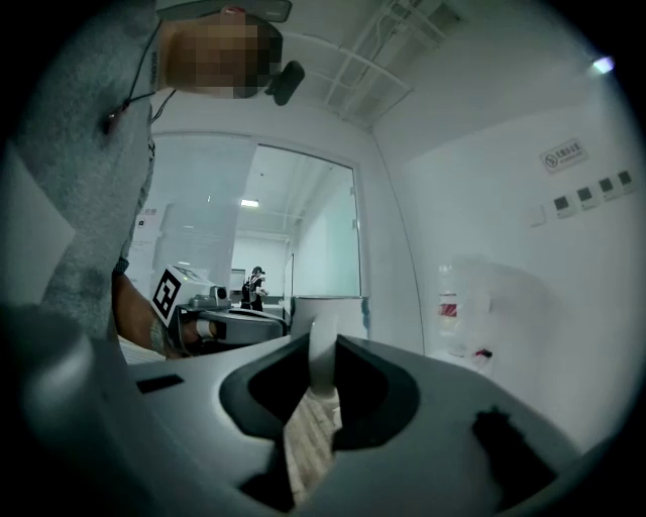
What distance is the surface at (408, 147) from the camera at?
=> roughly 41.7 in
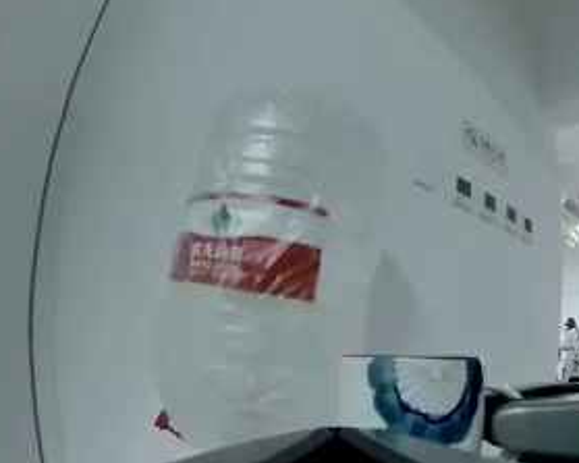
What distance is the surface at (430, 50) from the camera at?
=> roughly 34.7 in
